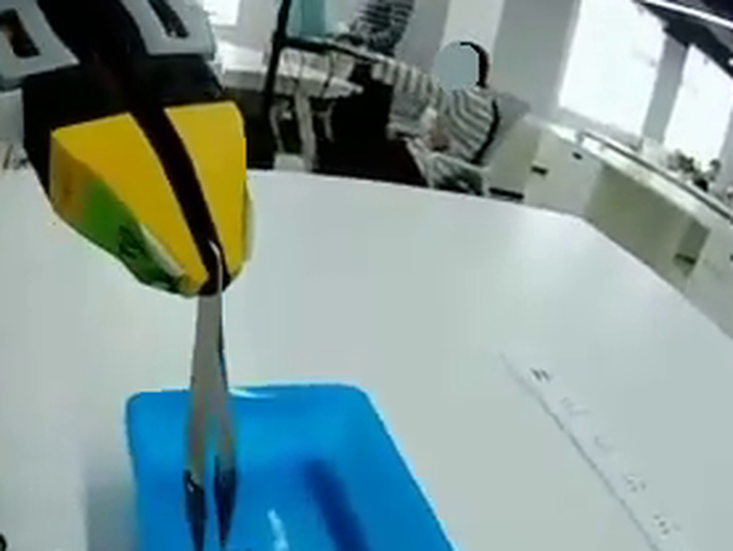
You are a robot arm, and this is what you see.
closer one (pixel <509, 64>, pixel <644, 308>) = Pixel <644, 308>.
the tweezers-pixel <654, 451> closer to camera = The tweezers.
